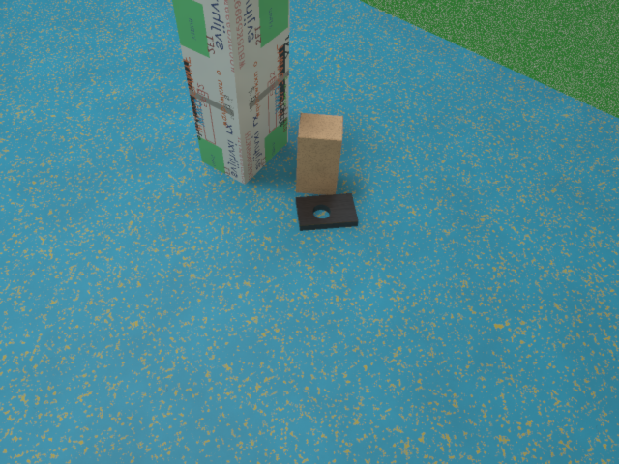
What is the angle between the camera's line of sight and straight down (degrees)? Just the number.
37
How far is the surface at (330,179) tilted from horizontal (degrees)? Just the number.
90
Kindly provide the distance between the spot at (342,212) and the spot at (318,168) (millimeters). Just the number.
52
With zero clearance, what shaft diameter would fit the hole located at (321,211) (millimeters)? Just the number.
19
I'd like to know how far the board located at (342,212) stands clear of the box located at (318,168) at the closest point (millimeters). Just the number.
5
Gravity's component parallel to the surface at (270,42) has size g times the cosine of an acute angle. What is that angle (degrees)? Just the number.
0
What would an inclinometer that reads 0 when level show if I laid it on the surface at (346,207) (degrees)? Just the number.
0
